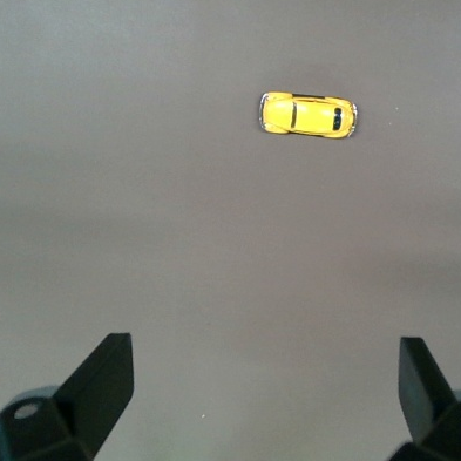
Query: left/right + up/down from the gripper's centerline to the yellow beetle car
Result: right by 1.3 inches / up by 3.6 inches
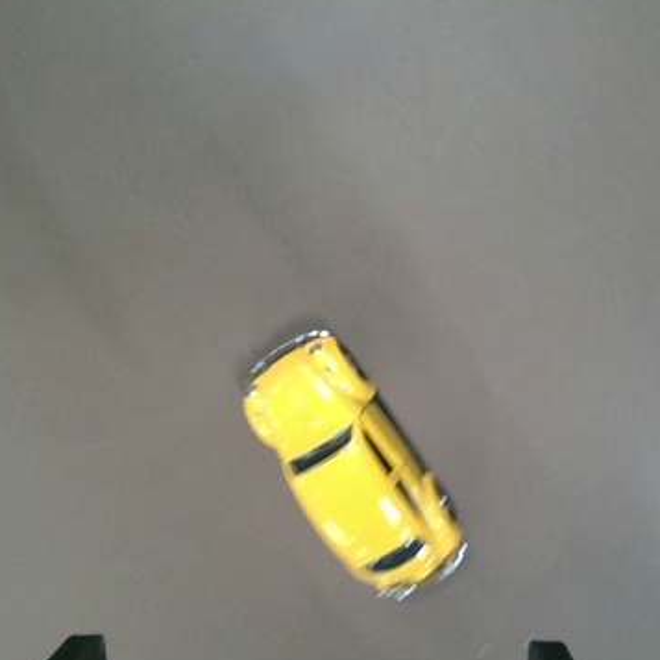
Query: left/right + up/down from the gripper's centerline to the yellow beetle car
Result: right by 0.4 inches / up by 0.5 inches
